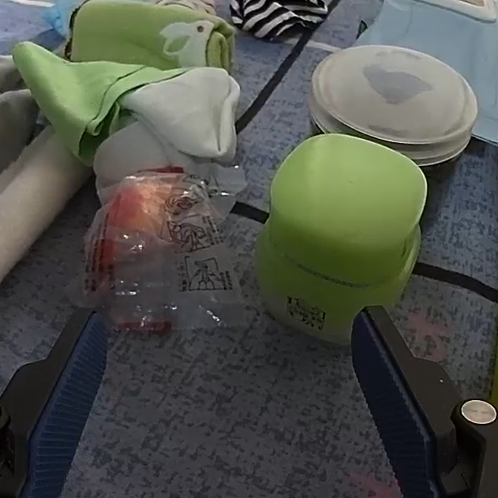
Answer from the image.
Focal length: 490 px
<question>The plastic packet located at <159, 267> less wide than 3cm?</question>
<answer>No</answer>
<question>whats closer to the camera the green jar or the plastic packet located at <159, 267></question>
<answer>The green jar.</answer>
